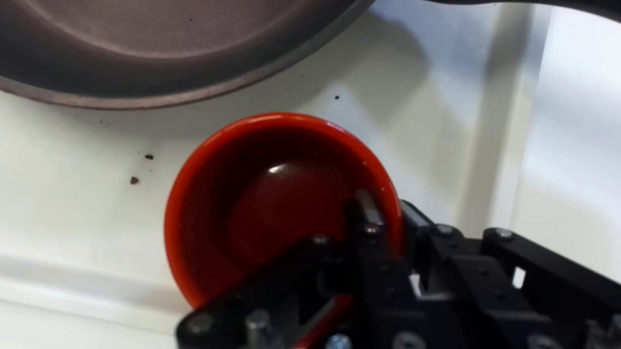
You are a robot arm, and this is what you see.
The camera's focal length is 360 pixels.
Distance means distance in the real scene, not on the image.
Report the point-to-point distance between the spot at column 111, row 96 and the spot at column 520, row 134.
Answer: 8.6 inches.
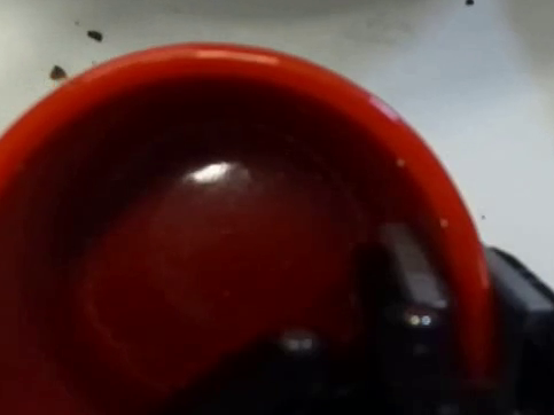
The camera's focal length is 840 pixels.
Report the point-to-point distance between the red-orange cup at column 219, row 233 and the spot at column 287, row 210.
Answer: 0.7 inches.
